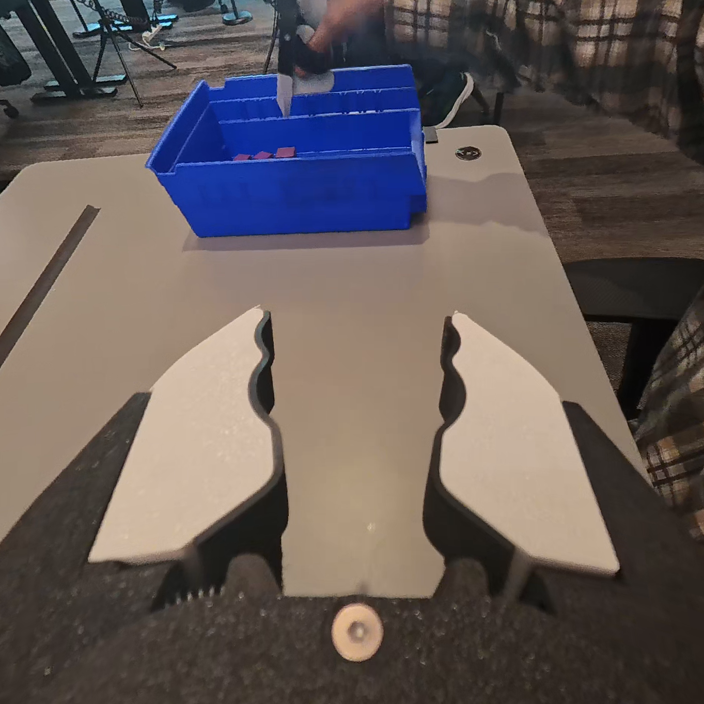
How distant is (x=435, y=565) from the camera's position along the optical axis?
0.923ft

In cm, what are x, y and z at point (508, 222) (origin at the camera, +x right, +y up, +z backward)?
(18.4, 15.1, -47.9)

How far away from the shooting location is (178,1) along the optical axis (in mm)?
3537

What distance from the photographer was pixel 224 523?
0.066 metres

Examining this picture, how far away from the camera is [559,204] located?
5.355ft

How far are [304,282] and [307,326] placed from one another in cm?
6.3

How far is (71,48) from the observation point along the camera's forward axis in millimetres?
2612

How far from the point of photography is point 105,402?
390mm

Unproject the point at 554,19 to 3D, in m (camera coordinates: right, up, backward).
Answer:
(0.171, 0.280, -0.341)

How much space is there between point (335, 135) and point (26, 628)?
638 millimetres

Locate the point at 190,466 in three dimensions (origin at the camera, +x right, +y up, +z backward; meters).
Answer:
(-0.029, -0.020, -0.075)

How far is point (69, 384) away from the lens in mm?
406

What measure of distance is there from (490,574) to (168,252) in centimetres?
53.0

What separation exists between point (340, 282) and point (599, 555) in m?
0.406

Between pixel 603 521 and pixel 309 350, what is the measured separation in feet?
1.131

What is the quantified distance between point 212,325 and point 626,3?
45.3 cm

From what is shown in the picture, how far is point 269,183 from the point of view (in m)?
0.441

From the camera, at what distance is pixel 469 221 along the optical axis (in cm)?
48.8
